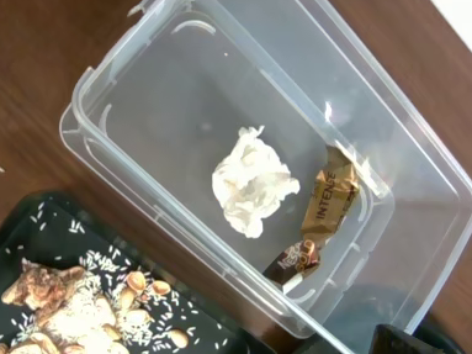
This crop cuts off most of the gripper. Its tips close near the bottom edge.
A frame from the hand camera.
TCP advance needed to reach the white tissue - 25 centimeters
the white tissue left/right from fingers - Right by 7 centimeters
